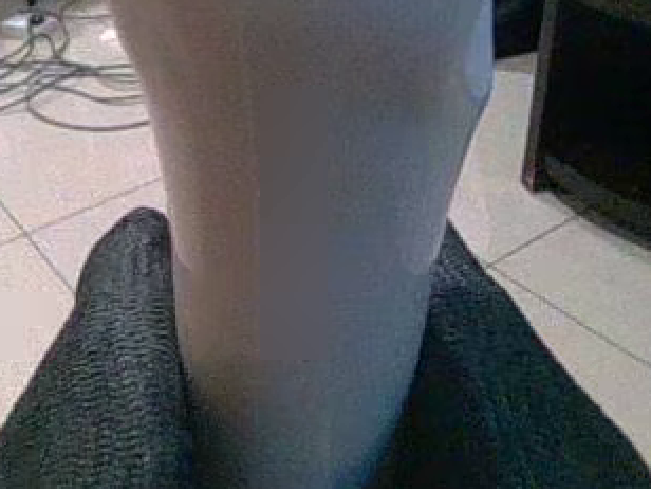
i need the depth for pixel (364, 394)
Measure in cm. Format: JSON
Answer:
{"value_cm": 6.6}
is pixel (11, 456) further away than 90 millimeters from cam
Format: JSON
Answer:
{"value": false}
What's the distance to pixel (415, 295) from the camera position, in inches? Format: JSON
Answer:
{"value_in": 2.5}
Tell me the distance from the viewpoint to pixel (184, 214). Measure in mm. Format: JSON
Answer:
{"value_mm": 60}
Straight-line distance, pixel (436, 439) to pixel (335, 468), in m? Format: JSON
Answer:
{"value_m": 0.008}
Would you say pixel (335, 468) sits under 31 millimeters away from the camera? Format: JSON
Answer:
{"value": false}
